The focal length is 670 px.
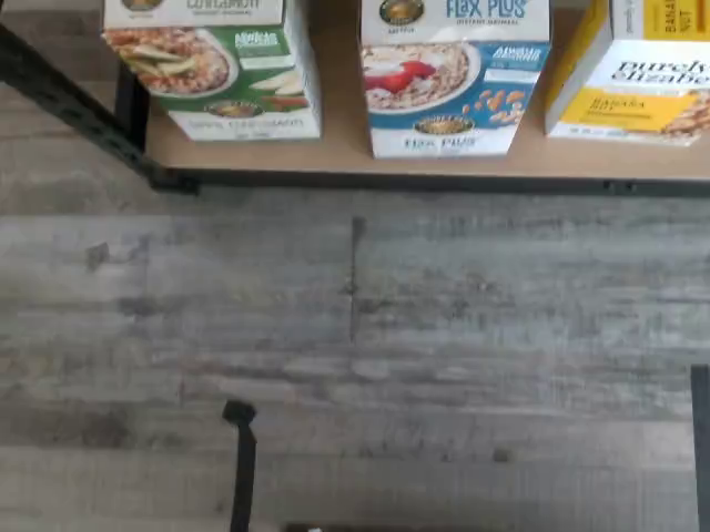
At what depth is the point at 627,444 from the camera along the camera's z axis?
0.662 meters

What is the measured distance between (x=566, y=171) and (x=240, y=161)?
30.9 cm

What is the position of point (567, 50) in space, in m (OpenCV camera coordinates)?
(0.167, -0.188, 0.555)

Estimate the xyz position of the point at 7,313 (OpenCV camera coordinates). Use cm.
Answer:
(-38.7, 3.8, 72.9)

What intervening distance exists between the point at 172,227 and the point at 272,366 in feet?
0.612

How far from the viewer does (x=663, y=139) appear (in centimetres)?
60.1

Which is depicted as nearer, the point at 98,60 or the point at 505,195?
the point at 505,195

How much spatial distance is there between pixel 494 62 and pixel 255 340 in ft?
1.259

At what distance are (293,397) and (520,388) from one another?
9.16 inches

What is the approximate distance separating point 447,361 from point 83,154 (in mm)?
458

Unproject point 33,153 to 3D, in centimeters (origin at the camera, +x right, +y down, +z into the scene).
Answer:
(-36.8, -13.9, 75.0)

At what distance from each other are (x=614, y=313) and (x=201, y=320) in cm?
42.7

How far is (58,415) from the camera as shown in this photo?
712 mm

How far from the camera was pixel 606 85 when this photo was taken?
50.0cm

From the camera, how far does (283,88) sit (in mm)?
527

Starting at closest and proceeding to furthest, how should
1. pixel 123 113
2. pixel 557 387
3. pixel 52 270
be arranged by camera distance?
pixel 123 113
pixel 557 387
pixel 52 270

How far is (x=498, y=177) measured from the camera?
0.638m

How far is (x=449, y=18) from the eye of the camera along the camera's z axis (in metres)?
0.435

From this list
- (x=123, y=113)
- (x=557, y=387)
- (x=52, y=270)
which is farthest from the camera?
(x=52, y=270)

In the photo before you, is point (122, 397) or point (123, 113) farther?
point (122, 397)

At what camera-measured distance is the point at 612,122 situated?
0.570 m

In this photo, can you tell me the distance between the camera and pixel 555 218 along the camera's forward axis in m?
0.695

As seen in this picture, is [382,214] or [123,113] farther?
[382,214]
